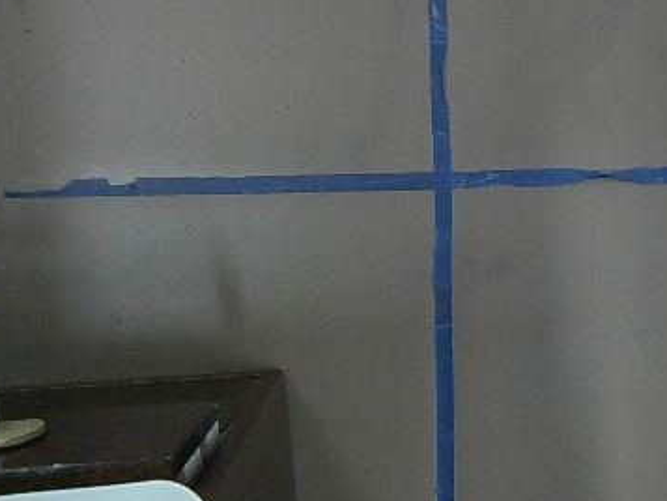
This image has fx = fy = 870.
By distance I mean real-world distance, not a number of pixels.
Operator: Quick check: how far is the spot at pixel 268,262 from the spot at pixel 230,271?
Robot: about 2.2 centimetres
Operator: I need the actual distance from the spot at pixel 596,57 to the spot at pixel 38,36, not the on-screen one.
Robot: about 31.1 centimetres
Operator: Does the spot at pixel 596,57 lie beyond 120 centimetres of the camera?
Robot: no
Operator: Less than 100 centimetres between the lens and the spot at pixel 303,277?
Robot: yes
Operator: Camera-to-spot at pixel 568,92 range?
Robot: about 48.4 centimetres
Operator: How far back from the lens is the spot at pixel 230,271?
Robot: about 50.8 centimetres
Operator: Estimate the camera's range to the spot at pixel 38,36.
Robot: about 50.2 centimetres
